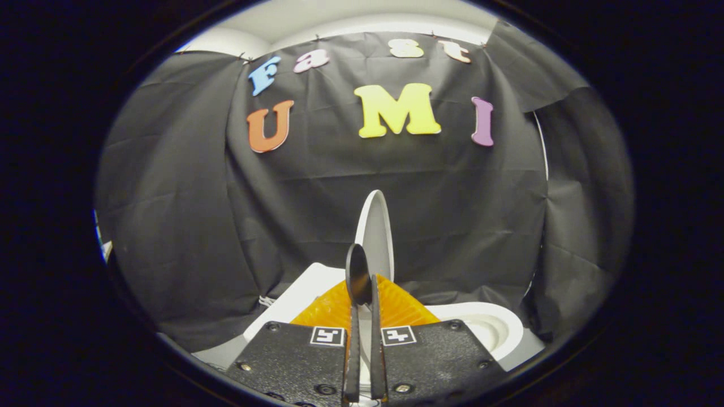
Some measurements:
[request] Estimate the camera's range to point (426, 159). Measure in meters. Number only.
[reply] 0.877
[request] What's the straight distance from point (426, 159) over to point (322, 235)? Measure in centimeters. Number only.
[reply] 76.4
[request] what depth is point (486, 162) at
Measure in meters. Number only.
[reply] 0.829
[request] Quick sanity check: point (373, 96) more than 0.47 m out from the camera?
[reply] yes
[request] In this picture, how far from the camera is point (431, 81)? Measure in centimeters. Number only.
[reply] 73.4
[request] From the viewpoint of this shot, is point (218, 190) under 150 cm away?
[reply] yes
